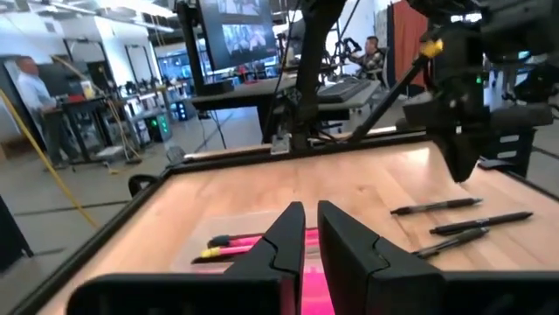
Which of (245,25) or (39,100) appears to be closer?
(245,25)

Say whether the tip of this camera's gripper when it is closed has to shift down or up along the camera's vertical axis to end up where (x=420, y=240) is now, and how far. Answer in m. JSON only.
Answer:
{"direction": "down", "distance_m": 0.088}

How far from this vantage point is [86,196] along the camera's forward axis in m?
2.995

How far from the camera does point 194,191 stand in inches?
25.56

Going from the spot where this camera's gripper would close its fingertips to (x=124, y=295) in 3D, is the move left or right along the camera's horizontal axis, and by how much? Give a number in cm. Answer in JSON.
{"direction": "left", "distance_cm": 3.0}

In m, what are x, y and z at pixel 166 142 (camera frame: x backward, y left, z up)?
(-4.531, 1.854, 0.295)

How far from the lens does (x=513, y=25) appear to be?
0.302 m

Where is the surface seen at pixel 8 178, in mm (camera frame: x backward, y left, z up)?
(-4085, 3990, -254)

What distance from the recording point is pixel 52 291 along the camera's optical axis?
38.7 centimetres

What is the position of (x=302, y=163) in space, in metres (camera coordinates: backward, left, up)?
(-0.716, -0.053, -0.007)

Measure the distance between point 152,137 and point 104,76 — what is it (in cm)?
109.4

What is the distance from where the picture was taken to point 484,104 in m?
0.350

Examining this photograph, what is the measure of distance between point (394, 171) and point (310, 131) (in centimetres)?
26.2

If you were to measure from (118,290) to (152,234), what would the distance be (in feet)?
1.711

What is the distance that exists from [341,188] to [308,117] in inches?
9.16

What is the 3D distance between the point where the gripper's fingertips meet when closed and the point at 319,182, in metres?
0.492

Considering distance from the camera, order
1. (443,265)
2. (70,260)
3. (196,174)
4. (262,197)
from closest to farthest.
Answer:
(443,265), (70,260), (262,197), (196,174)

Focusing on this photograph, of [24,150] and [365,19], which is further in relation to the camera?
[24,150]

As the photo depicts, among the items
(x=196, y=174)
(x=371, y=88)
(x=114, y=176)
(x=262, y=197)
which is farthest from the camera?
(x=114, y=176)

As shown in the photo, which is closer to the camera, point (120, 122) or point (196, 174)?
point (196, 174)

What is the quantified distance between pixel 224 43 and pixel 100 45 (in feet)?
14.803

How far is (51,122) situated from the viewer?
371.0cm

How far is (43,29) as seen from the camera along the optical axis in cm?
414.6

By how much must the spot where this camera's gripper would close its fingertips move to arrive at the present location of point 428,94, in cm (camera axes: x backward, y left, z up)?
(-25.8, -18.2, 10.5)

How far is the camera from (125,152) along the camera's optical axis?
12.967ft

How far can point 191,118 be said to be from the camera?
520.0 centimetres

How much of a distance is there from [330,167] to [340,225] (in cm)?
58.9
